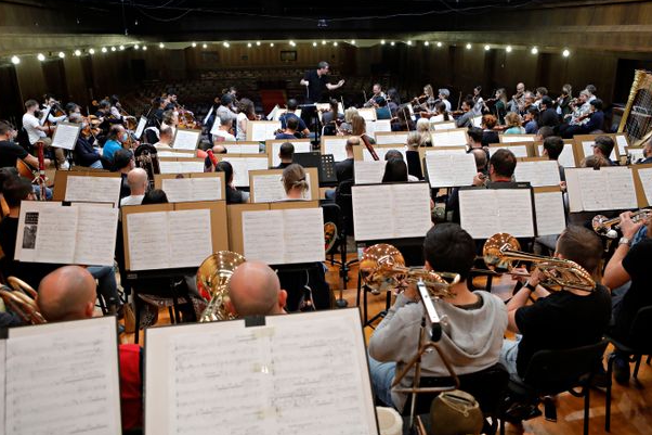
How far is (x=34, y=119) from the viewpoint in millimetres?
8664

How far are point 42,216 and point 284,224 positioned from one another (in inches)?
74.3

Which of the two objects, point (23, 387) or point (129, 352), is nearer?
point (23, 387)

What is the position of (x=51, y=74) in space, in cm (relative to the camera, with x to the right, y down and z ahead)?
(-726, -378, 1266)

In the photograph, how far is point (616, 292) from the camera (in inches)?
142

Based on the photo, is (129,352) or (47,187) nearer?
(129,352)

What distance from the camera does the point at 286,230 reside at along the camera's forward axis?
3.77 metres

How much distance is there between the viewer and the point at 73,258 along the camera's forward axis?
3.72m

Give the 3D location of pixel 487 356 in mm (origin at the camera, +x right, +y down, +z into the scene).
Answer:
(792, 678, 2313)

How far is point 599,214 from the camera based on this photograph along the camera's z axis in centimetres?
480

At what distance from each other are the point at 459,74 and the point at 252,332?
18152 millimetres

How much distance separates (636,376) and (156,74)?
69.9 ft

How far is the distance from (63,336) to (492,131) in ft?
24.7

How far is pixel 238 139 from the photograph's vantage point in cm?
923

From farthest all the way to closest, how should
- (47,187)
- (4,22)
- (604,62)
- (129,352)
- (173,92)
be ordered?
(173,92)
(604,62)
(4,22)
(47,187)
(129,352)

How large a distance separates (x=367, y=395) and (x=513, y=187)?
284cm

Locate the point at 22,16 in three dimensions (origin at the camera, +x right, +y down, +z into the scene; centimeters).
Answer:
(-611, -403, 963)

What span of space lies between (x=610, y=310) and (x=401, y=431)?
136 centimetres

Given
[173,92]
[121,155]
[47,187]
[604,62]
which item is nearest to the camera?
[121,155]

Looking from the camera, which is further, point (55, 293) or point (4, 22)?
point (4, 22)

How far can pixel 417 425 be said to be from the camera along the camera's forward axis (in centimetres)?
205

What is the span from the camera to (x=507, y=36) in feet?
43.7

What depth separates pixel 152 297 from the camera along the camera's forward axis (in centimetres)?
401
